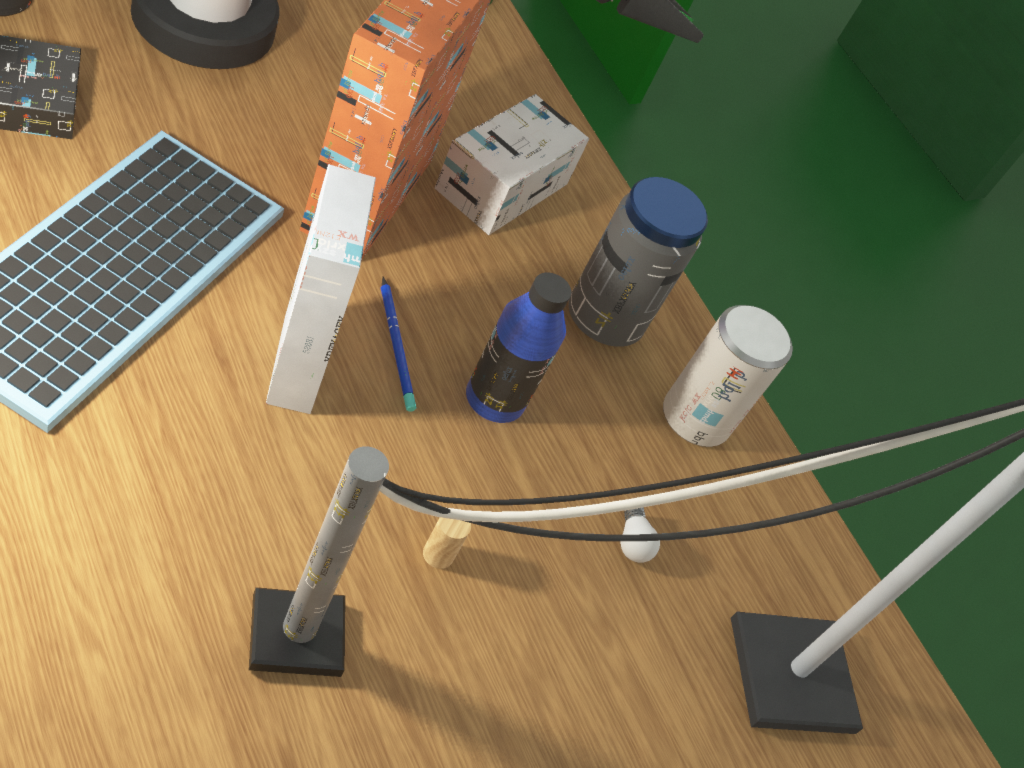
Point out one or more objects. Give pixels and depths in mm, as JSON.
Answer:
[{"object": "cylinder", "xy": [445, 542], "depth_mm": 935}, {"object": "bottle", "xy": [520, 350], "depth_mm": 994}]

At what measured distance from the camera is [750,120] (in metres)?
3.030

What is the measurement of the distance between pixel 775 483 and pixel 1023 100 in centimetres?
214.9

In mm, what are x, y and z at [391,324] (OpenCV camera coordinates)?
(-101, -50, 1083)

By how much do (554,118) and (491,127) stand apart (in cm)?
7.2

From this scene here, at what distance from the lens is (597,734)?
0.922 m

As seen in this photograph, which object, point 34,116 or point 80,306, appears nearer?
point 80,306

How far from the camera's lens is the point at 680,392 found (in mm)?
1098

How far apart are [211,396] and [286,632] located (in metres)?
0.213

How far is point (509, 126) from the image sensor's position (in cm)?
119.9

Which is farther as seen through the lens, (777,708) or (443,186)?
(443,186)

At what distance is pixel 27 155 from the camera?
107.7 cm

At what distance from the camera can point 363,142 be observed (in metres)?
1.030

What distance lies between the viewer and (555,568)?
39.23 inches

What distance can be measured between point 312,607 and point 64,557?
0.181m

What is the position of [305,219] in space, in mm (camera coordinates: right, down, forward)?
(-179, -142, 1111)

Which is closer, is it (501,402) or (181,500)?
(181,500)

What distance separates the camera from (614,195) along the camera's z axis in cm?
128.7
